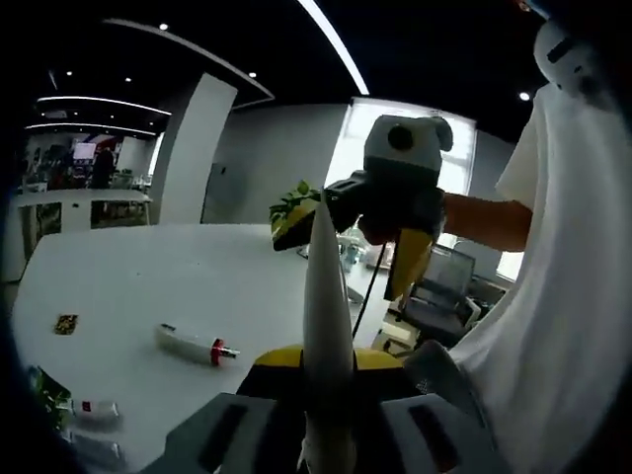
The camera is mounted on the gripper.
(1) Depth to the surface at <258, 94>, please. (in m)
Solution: 2.700
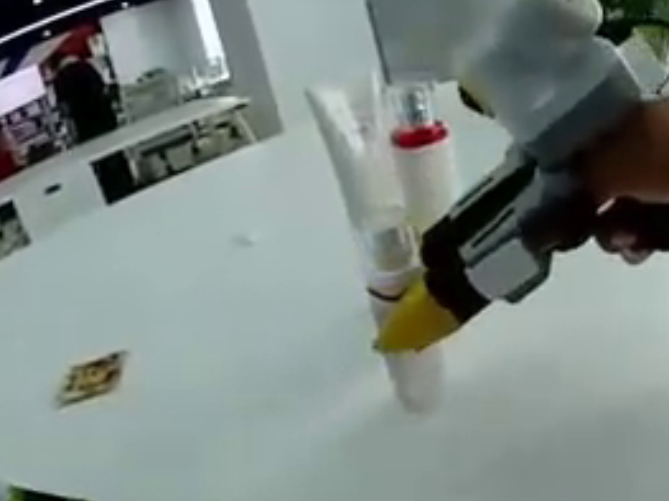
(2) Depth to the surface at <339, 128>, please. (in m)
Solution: 0.364
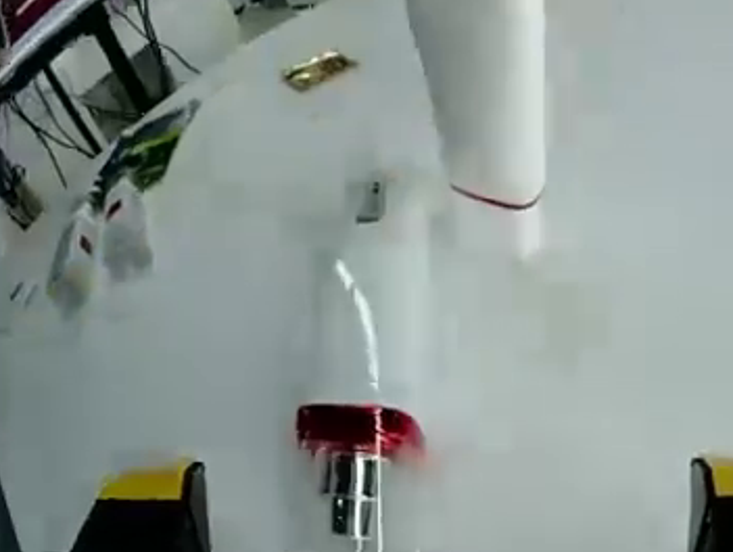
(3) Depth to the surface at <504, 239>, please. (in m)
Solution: 0.191
